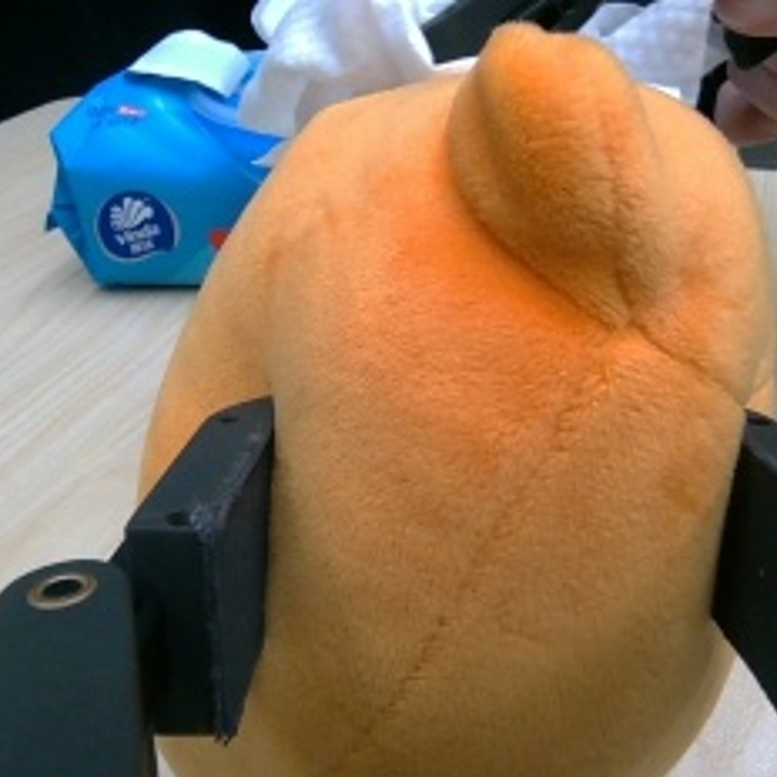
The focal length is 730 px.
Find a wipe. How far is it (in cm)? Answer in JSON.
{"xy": [159, 179], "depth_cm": 28.0}
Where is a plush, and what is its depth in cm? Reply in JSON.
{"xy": [483, 299], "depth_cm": 7.6}
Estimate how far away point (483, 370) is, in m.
0.074
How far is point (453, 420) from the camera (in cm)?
7.4
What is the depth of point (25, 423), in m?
0.250
